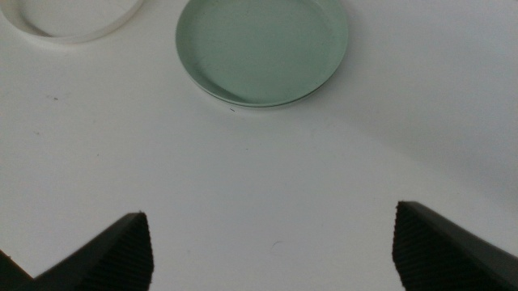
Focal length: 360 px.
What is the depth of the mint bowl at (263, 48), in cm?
38.8
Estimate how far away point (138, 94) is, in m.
0.393
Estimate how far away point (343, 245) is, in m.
0.327
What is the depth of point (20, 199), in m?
0.349
